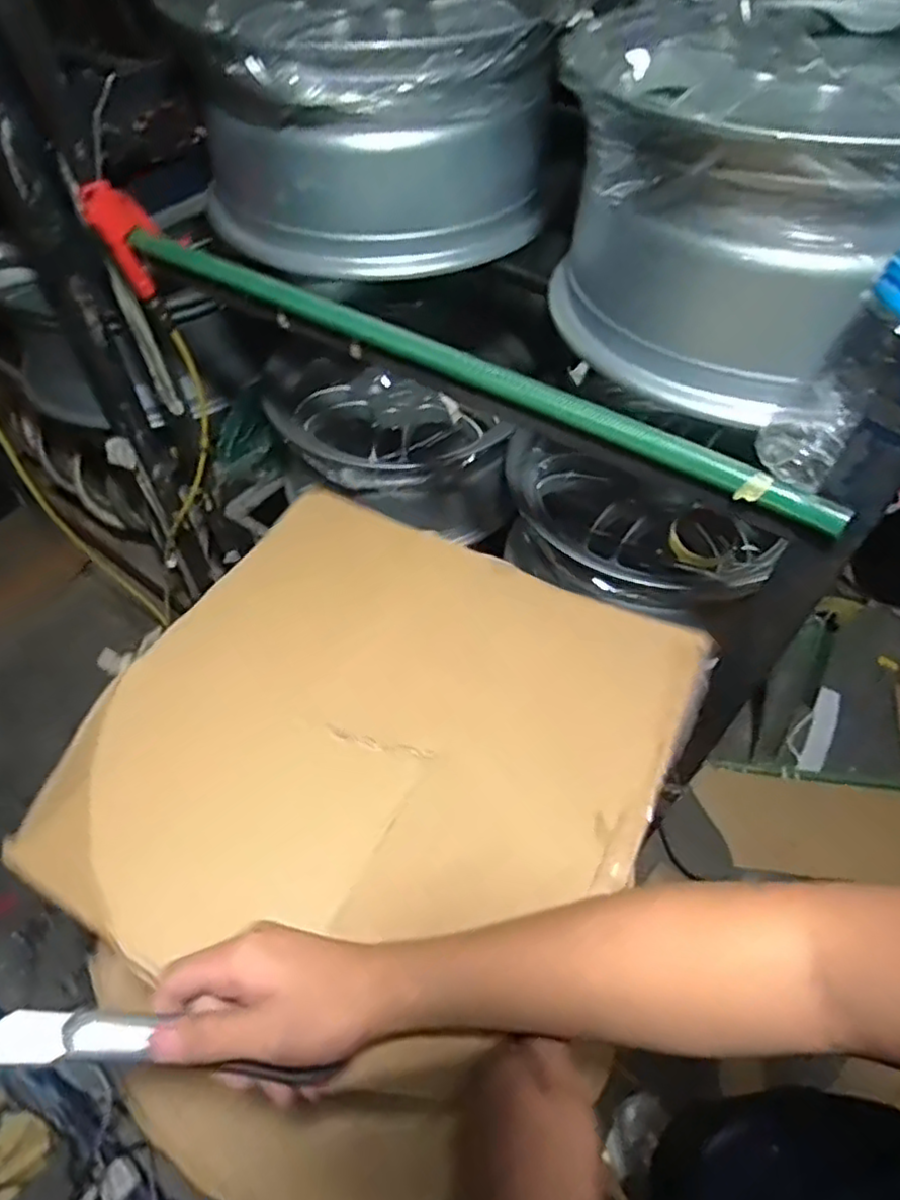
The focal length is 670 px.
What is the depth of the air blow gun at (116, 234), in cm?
79.8
